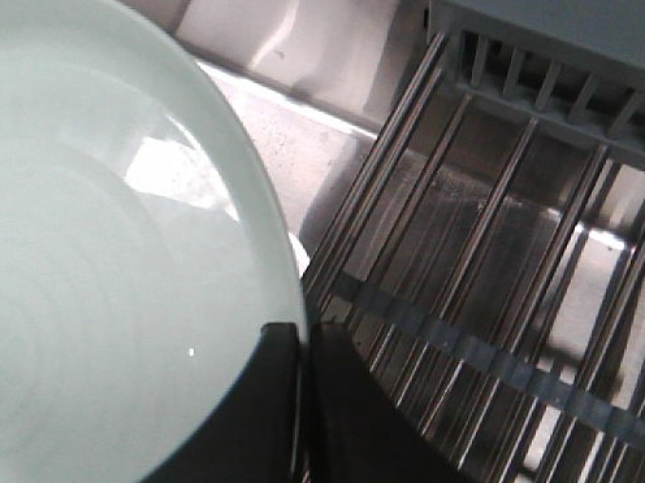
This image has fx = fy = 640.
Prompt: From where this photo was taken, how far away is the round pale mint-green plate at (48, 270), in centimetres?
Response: ~16.0cm

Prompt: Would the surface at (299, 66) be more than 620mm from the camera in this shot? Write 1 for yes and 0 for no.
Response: 0

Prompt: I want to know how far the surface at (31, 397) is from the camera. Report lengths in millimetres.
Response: ~160mm

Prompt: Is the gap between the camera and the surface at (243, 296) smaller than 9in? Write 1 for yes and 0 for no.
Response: 1

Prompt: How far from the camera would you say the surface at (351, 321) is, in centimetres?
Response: ~31.6cm

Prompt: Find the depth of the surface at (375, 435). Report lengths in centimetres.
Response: ~8.0cm

